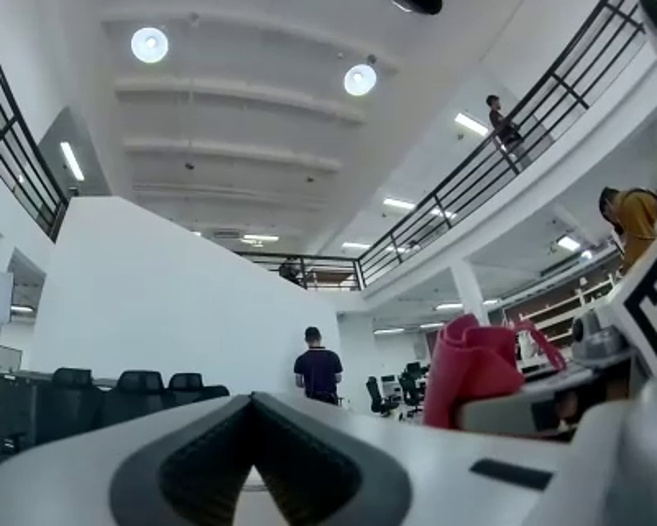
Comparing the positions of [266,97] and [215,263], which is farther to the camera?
[266,97]

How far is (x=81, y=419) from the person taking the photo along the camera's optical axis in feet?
3.394

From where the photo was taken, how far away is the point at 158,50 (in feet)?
6.869

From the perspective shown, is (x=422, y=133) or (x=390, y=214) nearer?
(x=422, y=133)

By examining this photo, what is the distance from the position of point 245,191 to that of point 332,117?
3.104 m

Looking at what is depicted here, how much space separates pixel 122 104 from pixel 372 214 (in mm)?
7531

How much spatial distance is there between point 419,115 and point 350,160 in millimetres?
2183

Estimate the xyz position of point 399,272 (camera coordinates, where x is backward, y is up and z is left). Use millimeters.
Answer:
(-5076, -172, -1415)

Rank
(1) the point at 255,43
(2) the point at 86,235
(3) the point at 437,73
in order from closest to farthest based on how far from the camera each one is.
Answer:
1. (2) the point at 86,235
2. (1) the point at 255,43
3. (3) the point at 437,73

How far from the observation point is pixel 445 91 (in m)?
4.598

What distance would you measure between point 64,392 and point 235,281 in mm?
2298

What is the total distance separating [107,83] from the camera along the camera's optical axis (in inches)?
109.99

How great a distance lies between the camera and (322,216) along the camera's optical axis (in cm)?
850.0

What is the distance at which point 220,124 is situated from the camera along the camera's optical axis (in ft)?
15.877

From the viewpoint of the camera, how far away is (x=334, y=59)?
4323mm

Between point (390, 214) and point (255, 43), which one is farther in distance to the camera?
point (390, 214)

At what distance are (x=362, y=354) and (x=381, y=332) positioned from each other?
2.115 m

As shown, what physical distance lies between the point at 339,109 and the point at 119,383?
6242 mm

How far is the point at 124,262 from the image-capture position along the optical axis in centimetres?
239.1

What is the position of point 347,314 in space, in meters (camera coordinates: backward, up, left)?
(-6.259, -1.277, -0.491)

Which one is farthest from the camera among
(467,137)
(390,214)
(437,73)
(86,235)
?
(390,214)

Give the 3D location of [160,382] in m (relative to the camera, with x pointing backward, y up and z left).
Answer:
(-1.381, -0.874, 1.153)

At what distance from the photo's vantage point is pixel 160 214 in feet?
21.091
